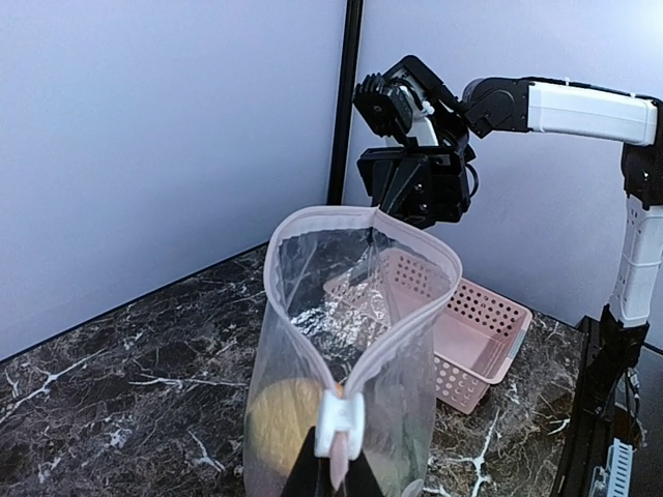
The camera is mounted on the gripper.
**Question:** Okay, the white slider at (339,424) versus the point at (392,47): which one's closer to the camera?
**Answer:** The white slider at (339,424), by the look of it.

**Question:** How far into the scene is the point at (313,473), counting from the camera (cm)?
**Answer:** Approximately 6.6cm.

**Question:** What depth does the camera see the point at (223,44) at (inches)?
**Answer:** Somewhere near 22.4in.

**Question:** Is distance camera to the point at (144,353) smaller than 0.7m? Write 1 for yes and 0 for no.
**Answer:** 1

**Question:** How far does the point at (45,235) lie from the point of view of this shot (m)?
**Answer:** It's roughly 0.440m from the lens.

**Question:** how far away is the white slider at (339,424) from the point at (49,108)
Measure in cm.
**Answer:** About 56.0cm apart.

